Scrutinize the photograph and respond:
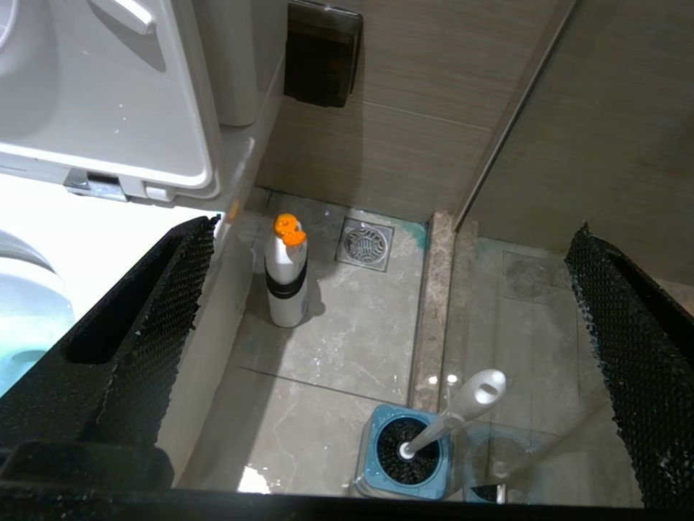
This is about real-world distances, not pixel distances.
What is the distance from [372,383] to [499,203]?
1.181 ft

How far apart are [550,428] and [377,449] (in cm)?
33.9

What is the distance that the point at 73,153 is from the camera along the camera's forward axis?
0.37 meters

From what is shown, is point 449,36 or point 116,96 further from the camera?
point 449,36

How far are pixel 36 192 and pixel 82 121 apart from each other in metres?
0.10

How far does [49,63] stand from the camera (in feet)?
1.01

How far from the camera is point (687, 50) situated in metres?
0.51

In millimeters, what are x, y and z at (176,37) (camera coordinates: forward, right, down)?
(285, -104, -136)

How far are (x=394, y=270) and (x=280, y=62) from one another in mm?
458

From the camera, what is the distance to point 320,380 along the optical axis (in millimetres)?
758

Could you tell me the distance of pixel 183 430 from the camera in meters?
0.61

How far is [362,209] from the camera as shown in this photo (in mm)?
916

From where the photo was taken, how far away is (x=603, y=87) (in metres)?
0.56

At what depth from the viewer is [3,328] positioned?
1.629 ft

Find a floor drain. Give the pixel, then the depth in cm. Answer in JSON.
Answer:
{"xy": [365, 243], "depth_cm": 88.9}

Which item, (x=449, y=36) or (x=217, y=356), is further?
(x=217, y=356)

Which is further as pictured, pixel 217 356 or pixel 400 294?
pixel 400 294

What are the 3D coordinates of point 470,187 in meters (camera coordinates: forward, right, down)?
(0.783, 0.207, -0.121)
